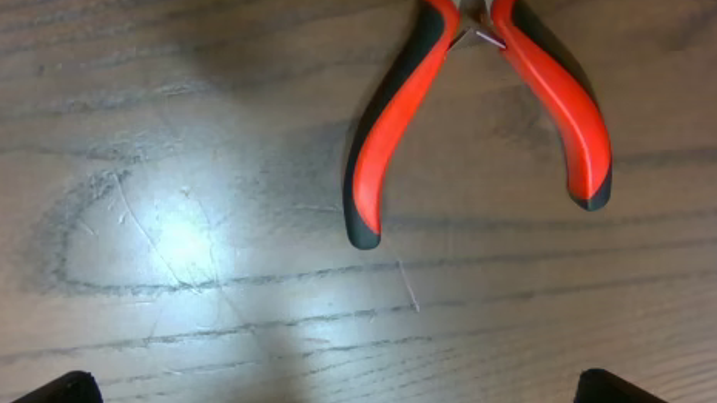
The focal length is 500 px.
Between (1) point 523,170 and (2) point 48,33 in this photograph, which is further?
(1) point 523,170

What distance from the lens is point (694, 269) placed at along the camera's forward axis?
0.201 meters

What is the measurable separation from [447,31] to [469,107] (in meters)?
0.030

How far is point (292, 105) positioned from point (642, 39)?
4.36 inches

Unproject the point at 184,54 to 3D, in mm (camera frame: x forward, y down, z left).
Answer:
(148, -44, 52)

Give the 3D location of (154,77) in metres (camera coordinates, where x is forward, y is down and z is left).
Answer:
(0.150, -0.037, 0.062)

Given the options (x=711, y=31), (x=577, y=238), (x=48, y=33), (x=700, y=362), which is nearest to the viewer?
(x=48, y=33)

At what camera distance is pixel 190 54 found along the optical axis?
148 millimetres

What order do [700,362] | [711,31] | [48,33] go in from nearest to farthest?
[48,33] < [711,31] < [700,362]

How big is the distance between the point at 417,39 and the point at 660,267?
0.133 m

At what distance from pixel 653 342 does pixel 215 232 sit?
7.28 inches

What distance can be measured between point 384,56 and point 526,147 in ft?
0.189

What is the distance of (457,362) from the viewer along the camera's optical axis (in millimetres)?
207

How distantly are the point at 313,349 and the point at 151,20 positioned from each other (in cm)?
13.0

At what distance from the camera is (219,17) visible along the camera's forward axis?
0.146m

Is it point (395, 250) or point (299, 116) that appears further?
point (395, 250)

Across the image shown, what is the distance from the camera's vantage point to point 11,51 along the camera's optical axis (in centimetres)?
14.2

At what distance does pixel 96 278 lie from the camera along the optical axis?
17.3 centimetres

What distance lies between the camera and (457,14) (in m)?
0.143

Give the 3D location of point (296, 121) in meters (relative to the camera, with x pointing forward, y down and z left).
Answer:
(0.160, -0.025, 0.020)

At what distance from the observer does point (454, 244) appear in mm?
184

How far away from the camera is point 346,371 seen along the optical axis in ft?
0.664

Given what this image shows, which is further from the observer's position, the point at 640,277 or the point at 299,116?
the point at 640,277
